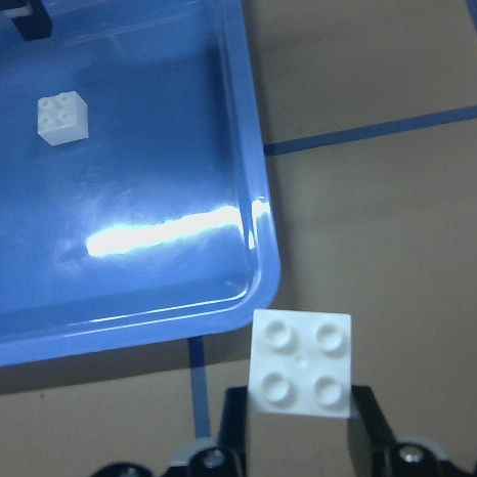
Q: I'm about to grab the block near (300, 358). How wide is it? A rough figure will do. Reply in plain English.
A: Best guess: 3 cm.
